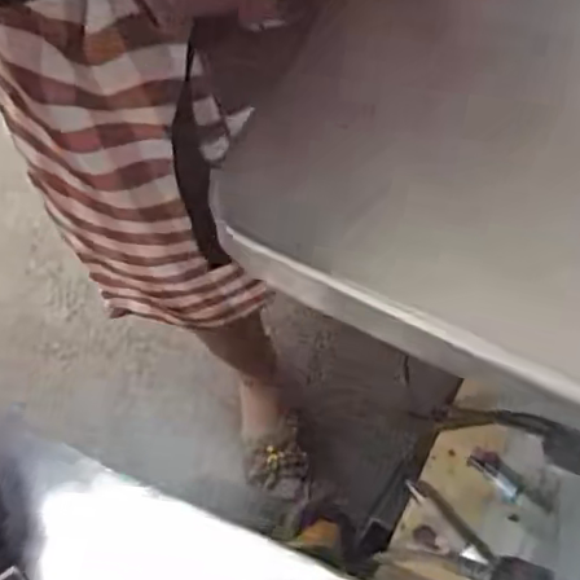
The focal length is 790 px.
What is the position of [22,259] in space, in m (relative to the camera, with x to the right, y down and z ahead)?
(-0.457, -0.051, 1.346)

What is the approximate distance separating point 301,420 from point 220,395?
13.6cm

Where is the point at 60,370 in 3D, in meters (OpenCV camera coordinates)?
(-0.375, 0.132, 1.286)

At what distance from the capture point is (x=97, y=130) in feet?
1.484

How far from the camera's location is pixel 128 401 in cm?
125.8

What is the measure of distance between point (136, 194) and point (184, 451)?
76.2 centimetres

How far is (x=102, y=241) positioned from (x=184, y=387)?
2.221 feet

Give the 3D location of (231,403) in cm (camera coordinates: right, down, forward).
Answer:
(-9.2, 17.5, 121.6)

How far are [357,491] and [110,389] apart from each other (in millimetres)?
426

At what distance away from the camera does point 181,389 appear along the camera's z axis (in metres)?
1.251

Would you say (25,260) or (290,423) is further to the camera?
(25,260)

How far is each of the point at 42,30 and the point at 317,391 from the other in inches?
34.30

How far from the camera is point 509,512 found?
54.0 centimetres

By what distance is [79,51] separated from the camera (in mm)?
386

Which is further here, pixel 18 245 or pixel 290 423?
pixel 18 245

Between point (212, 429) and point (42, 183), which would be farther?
point (212, 429)

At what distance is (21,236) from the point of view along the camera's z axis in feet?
4.451

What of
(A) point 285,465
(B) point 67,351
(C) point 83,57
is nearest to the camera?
(C) point 83,57

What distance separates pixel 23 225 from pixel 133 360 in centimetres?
31.5

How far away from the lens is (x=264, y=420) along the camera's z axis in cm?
118.6

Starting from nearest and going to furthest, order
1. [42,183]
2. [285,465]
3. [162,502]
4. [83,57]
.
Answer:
1. [83,57]
2. [162,502]
3. [42,183]
4. [285,465]

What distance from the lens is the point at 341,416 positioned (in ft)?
3.923

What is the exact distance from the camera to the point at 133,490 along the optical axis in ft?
1.675
